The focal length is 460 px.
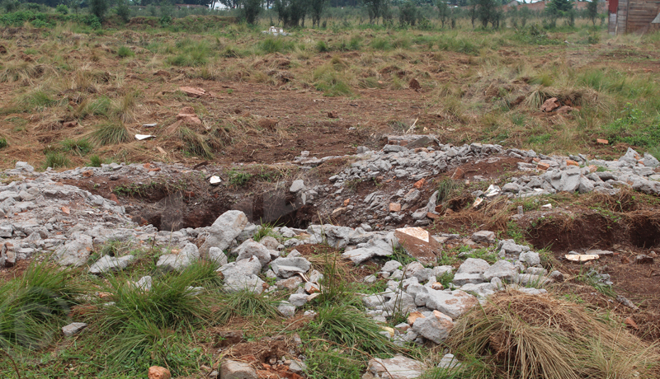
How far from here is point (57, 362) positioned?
1.97m

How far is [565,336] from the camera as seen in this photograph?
1902mm

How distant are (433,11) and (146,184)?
114ft

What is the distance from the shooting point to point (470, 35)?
760 inches

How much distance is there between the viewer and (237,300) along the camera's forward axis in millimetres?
2348

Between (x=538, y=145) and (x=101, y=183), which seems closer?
(x=101, y=183)

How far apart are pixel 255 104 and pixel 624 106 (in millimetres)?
5579

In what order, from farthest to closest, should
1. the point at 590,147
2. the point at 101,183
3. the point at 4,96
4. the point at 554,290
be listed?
the point at 4,96 → the point at 590,147 → the point at 101,183 → the point at 554,290

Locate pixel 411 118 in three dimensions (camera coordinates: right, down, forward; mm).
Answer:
(1193, -1048, 6789)

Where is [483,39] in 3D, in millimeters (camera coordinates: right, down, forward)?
(5663, -5541, 17109)

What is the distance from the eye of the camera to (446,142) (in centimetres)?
575

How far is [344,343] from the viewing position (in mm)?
2115

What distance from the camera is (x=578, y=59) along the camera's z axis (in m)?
12.7

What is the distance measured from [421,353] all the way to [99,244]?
220cm

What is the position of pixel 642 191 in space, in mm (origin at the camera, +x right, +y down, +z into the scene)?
(2380, 16, 3523)

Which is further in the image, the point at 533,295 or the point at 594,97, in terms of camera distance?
the point at 594,97

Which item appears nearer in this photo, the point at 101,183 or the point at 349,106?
the point at 101,183

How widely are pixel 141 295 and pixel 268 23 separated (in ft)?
81.0

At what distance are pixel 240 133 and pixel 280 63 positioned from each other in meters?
5.87

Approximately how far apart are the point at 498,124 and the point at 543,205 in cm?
290

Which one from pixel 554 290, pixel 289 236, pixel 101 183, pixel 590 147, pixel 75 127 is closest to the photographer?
pixel 554 290

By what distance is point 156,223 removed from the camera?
13.9 ft

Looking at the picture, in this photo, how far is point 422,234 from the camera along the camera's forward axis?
3088mm
